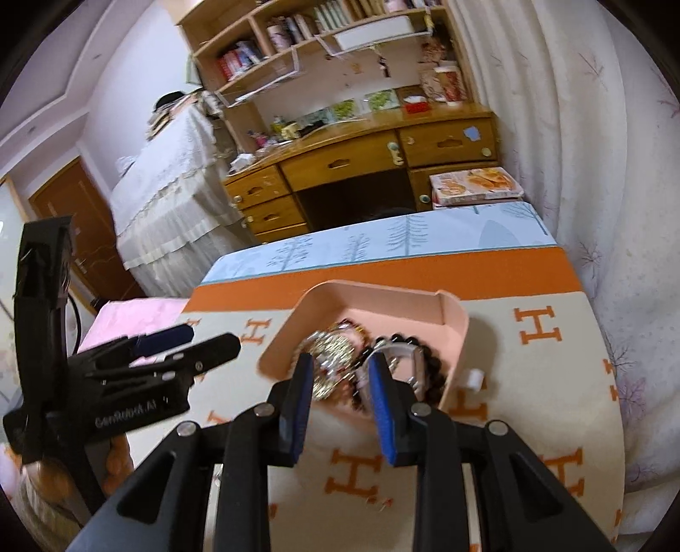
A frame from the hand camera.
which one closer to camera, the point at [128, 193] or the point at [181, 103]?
point at [181, 103]
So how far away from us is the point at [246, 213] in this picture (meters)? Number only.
1.196
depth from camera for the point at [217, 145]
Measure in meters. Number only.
1.099
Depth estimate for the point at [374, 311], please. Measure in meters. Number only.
0.289
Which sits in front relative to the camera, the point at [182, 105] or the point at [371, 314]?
point at [371, 314]
